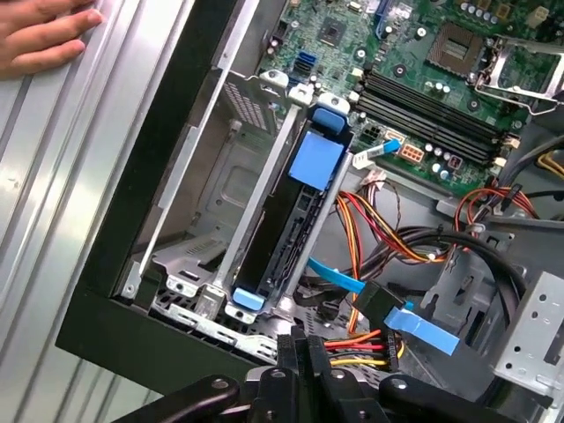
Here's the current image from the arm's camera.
Which sits further from the lens, pixel (450, 232) or pixel (222, 351)? -> Pixel (450, 232)
Looking at this photo, what's the depth of pixel (532, 402)? Roughly is fine. Say it as you would aloud. -> Nineteen centimetres
Please report the distance between the lens and pixel (430, 58). Roughly is fine. Say it as you would aloud. -> Thirty-one centimetres
What depth does the camera see pixel (177, 95) at? Roughly is fine. Say it as you would aloud. -> Seventeen centimetres
In this picture, how far from the camera is pixel (105, 249)? Roughly is fine. Say it as you would aloud. -> Seventeen centimetres
